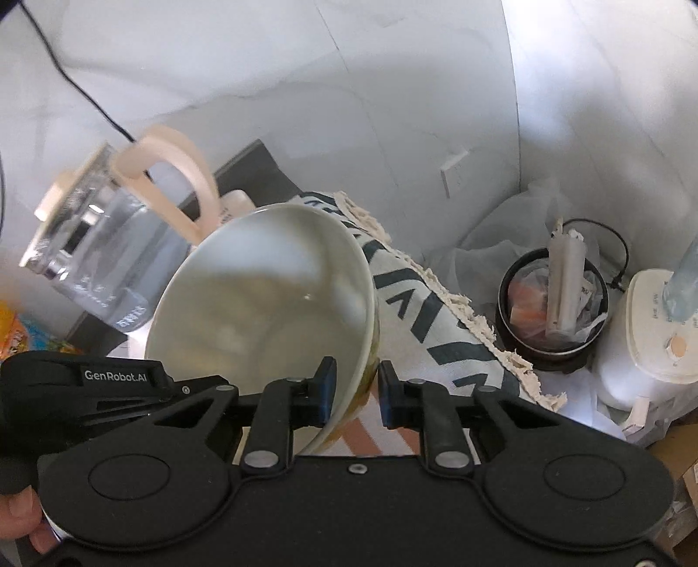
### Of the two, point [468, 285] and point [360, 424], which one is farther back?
Point [468, 285]

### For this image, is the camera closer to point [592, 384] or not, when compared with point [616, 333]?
Nope

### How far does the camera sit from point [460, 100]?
21.1 inches

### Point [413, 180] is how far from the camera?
24.0 inches

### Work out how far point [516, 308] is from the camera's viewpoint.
22.7 inches

